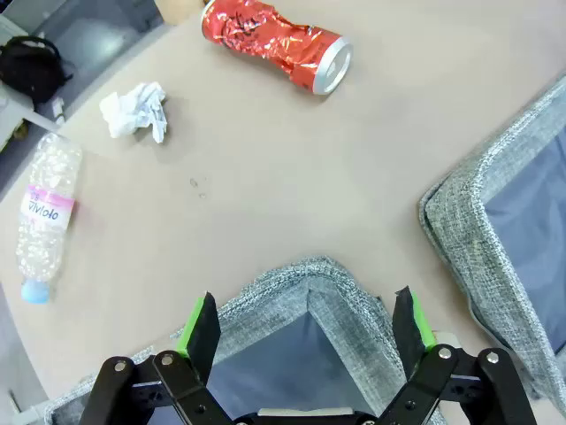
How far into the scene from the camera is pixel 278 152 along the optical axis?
0.827 feet

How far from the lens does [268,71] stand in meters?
0.262

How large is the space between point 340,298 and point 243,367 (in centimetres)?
9.6

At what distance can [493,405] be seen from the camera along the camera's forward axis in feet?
0.226

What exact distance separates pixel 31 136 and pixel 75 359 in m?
1.978

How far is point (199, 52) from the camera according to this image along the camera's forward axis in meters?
0.276

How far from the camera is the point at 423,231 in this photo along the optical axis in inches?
8.99

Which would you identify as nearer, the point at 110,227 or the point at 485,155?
the point at 485,155

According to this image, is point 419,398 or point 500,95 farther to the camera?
point 500,95

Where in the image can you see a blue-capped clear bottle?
[44,217]

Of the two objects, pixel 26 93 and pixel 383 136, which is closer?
pixel 383 136

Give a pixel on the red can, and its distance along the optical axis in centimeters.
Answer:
[276, 45], 22.1 centimeters

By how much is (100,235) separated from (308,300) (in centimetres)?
20.4

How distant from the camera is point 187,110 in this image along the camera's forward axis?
270 mm

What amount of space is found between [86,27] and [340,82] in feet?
7.113

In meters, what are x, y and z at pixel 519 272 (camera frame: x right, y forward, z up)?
(0.183, 0.204, -0.043)

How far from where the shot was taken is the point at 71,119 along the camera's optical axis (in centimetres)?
29.7

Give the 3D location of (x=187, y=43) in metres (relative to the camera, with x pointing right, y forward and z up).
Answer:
(-0.101, 0.280, 0.176)

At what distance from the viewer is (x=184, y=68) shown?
27.7 cm
